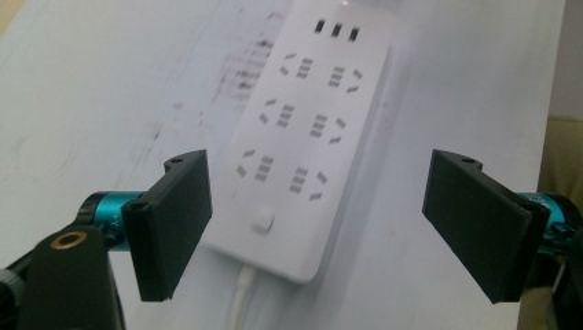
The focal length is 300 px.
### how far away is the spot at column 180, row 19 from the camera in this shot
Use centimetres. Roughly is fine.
29

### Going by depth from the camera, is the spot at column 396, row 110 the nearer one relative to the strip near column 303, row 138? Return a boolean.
False

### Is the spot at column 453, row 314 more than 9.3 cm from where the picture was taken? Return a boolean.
True

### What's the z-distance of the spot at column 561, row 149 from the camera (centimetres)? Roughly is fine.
34

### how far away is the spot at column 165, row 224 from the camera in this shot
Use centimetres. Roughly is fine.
7

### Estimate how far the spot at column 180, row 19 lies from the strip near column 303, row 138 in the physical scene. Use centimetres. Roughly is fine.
18

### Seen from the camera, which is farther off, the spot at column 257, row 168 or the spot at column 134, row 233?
spot at column 257, row 168

